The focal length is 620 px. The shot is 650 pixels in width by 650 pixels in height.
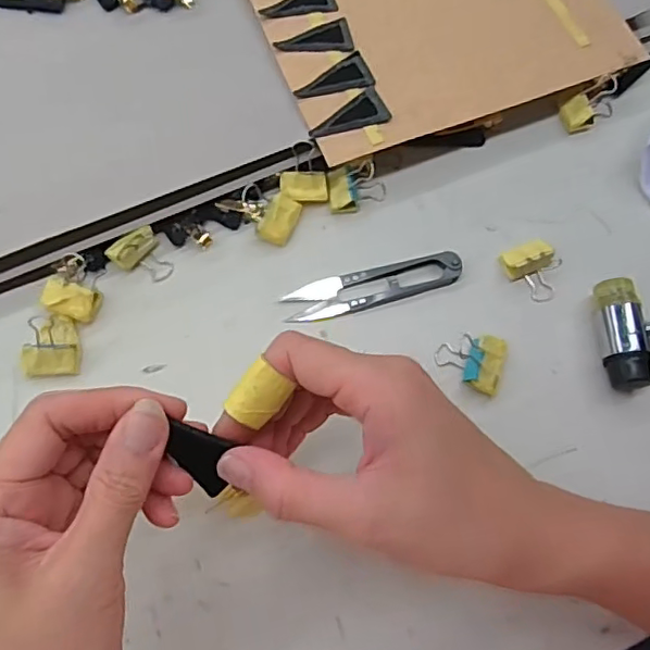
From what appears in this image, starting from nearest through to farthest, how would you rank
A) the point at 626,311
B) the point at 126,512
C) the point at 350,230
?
the point at 126,512 < the point at 626,311 < the point at 350,230

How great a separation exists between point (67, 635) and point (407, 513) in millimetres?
117

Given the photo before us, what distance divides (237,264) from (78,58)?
0.535 ft

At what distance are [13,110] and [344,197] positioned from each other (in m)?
0.202

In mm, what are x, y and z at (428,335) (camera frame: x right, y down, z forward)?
(59, 6, 348)

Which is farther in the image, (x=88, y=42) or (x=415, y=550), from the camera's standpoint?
(x=88, y=42)

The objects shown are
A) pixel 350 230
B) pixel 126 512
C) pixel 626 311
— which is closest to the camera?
pixel 126 512

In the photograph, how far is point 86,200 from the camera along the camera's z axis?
1.157 ft

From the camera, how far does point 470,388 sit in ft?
1.098

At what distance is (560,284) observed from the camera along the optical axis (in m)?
0.358

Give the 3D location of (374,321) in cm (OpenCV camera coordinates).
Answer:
(2.8, -0.2, 35.1)

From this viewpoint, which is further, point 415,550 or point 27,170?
point 27,170

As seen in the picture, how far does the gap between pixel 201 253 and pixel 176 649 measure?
0.209 m

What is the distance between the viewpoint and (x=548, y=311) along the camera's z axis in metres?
0.353

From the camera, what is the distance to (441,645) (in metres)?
0.294

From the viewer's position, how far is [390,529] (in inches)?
8.59

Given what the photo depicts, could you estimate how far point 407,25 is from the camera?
1.251 ft

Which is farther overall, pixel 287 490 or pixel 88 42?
pixel 88 42

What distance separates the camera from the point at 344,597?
0.991ft

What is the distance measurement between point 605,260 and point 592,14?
0.162m

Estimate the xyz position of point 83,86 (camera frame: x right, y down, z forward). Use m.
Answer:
(-0.146, -0.144, 0.373)

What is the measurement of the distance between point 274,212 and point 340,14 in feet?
0.444

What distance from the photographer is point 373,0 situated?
38.6cm
